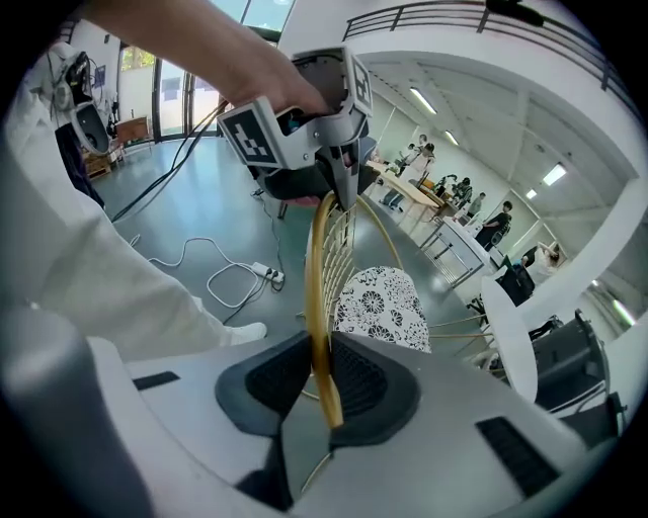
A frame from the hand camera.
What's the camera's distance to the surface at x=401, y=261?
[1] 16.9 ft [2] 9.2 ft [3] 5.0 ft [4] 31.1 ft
3
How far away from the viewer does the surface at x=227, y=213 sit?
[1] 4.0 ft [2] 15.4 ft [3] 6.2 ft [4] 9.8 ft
1
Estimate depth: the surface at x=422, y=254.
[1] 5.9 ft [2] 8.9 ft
1
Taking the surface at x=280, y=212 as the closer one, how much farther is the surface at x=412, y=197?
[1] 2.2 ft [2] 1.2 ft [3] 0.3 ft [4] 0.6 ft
2
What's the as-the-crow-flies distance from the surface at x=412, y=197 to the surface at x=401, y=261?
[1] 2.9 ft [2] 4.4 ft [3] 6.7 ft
1
